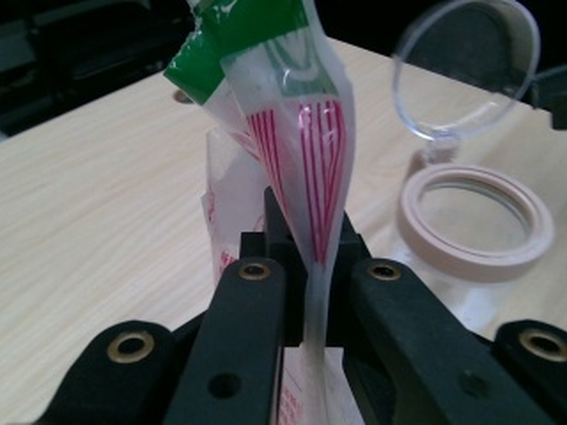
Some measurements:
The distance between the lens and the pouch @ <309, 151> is 7.8 centimetres.
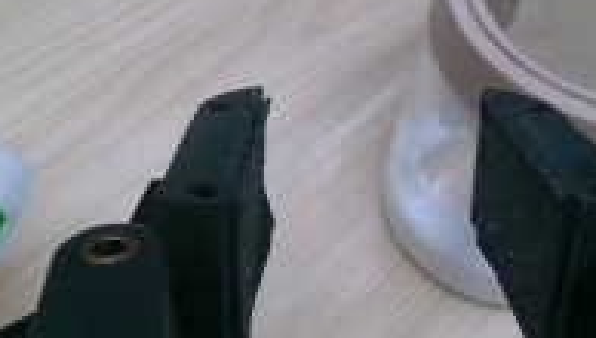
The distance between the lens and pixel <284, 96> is 25.5 centimetres.
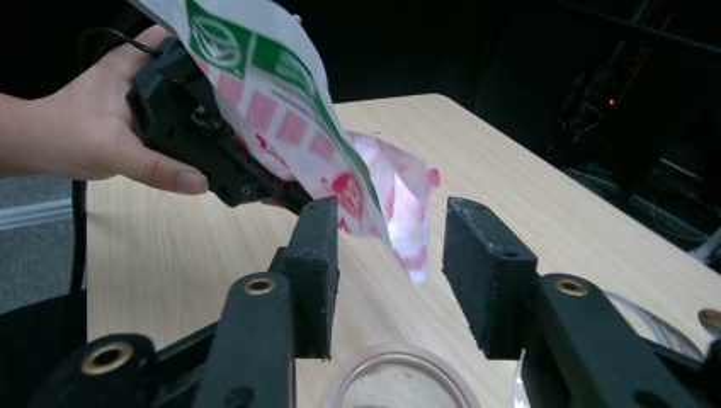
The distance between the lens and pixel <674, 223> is 163.8 centimetres.
